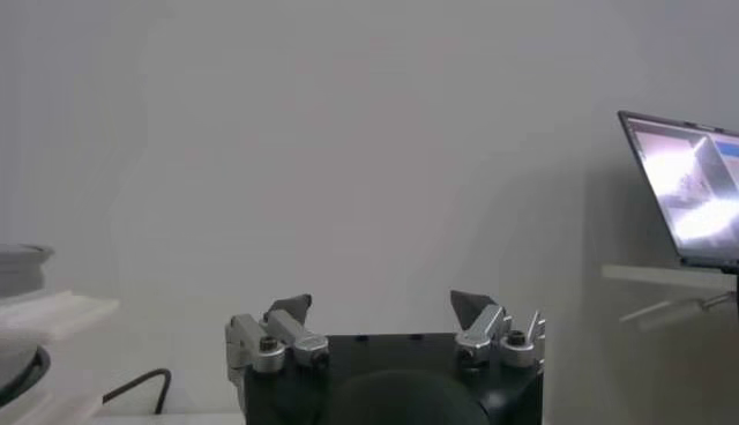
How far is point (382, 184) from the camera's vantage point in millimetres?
534

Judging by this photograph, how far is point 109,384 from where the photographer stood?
47.0 centimetres

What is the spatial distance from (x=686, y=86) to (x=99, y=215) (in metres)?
0.926

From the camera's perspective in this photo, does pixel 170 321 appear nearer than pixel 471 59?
Yes

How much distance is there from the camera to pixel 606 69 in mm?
617

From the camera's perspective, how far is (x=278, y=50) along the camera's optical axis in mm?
499

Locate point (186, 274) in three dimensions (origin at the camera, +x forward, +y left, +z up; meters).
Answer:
(0.485, 0.238, -0.073)

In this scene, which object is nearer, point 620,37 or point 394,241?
point 394,241

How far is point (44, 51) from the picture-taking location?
1.471ft

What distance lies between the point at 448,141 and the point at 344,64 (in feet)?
0.594

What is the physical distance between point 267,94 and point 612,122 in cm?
54.4

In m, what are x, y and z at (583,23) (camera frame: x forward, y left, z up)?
(0.606, -0.335, 0.308)

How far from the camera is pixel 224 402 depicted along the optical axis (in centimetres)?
49.8

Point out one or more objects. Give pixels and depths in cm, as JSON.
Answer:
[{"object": "laptop", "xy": [689, 186], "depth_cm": 54.9}]

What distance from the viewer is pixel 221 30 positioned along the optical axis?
1.590ft

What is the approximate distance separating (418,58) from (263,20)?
215mm

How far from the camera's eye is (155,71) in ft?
1.545
